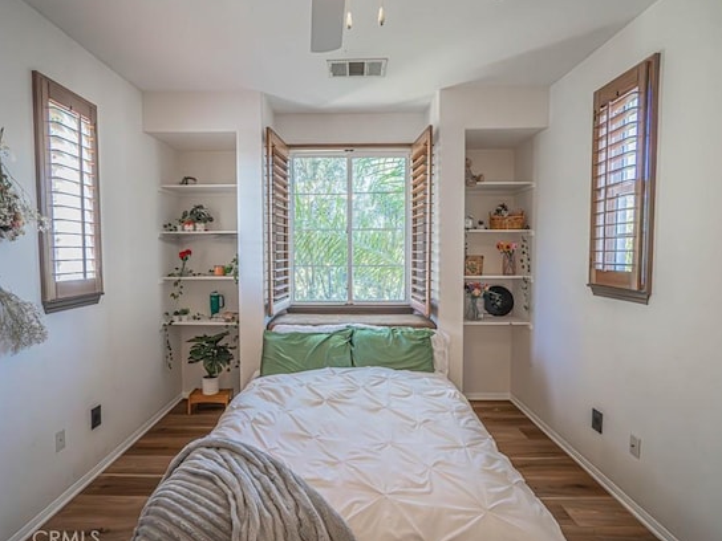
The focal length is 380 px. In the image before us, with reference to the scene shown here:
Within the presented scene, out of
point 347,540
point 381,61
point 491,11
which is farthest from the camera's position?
point 381,61

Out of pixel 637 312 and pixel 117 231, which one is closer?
pixel 637 312

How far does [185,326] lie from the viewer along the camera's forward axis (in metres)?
3.46

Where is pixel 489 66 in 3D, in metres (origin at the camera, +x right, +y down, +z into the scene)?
(0.85, -1.37, 2.59)

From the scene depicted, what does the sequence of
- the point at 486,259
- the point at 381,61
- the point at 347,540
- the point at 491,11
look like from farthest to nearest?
the point at 486,259 → the point at 381,61 → the point at 491,11 → the point at 347,540

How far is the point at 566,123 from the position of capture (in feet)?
8.98

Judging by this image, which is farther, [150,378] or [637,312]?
[150,378]

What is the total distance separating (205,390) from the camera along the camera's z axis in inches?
125

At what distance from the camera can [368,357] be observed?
9.06ft

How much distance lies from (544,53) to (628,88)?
1.88 ft

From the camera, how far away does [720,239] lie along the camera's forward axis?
165 cm

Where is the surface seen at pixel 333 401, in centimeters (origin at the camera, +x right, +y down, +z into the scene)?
(-16, 75, 217)

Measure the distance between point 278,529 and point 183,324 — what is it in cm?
236

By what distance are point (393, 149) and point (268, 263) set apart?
1530 mm

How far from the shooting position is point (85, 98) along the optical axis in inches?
85.9

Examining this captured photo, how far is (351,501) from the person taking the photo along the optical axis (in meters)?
1.35

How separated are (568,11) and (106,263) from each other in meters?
3.05

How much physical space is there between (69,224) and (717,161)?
3.17 metres

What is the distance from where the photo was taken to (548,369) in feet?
9.74

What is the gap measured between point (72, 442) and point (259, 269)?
1.56 m

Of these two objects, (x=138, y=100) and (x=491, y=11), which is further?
(x=138, y=100)

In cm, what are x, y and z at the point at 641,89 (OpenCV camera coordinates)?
(142, -92, 201)

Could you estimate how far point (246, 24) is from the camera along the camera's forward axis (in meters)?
1.99
